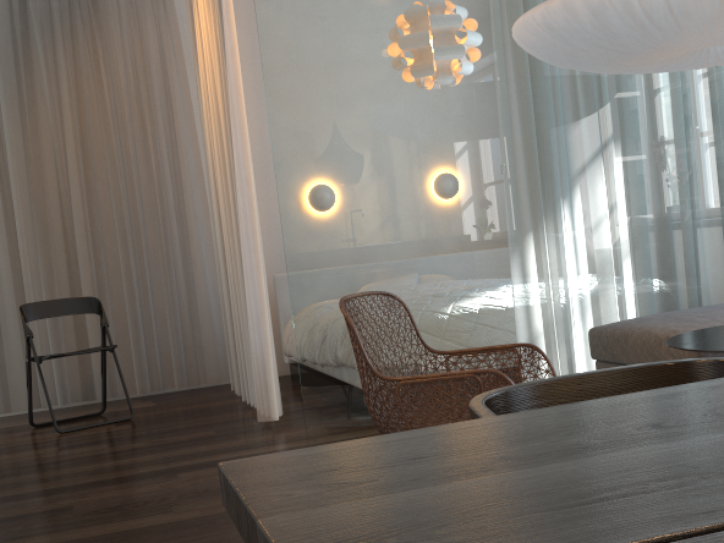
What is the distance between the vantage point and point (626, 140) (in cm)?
515

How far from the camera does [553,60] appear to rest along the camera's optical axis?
4.06m

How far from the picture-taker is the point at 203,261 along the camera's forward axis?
24.9 ft

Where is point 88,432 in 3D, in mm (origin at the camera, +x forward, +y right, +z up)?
(6349, -1568, -929)

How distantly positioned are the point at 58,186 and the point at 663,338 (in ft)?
15.1

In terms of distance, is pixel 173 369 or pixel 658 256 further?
pixel 173 369

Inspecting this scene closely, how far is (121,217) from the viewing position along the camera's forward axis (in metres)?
7.45

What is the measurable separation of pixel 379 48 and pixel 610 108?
45.7 inches

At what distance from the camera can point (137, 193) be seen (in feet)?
24.6

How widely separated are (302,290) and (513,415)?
3.58m

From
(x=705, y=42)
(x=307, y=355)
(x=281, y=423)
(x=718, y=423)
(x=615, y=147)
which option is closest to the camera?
(x=718, y=423)

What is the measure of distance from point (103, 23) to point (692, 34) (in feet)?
16.2

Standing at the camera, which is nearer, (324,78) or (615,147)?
(324,78)

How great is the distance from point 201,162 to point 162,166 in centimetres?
27

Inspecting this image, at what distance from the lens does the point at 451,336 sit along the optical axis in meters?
4.93

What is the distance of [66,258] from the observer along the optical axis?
292 inches

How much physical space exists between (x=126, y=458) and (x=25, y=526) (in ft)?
4.05

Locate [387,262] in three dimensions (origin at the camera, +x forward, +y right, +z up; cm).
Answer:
(487, 11, 4)

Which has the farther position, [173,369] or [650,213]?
[173,369]

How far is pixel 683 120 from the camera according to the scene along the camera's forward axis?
5.22m

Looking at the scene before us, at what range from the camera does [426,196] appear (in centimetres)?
491

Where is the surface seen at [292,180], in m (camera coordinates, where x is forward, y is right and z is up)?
(4.77, -0.30, 0.40)

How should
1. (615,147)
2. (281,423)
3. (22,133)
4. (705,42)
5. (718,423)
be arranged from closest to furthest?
(718,423) < (705,42) < (615,147) < (281,423) < (22,133)
